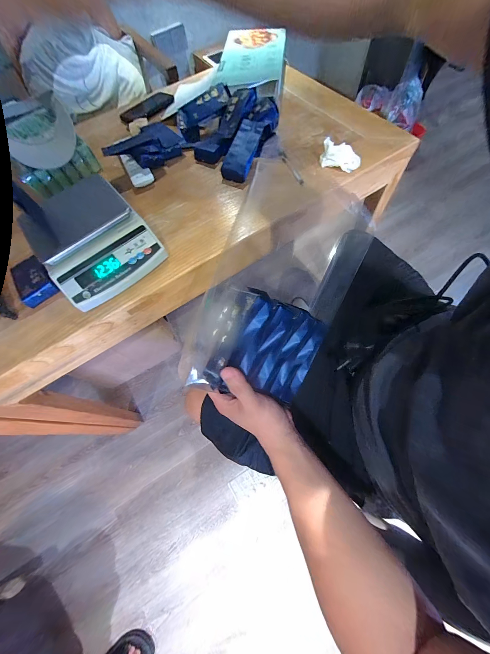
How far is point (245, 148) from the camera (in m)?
0.550
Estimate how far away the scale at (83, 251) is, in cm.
46.6
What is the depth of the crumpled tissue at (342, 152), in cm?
55.7
